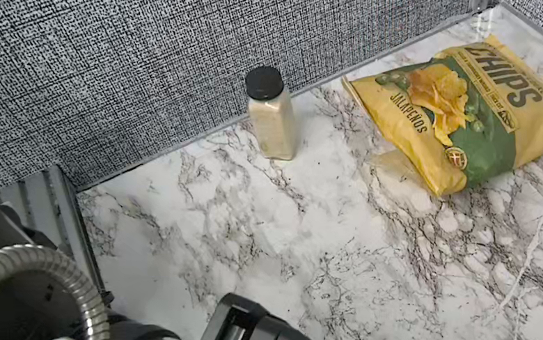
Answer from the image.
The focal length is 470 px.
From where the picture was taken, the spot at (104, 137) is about 714mm away.
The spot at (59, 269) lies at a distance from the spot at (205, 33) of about 550mm.
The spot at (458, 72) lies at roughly 549mm from the camera.
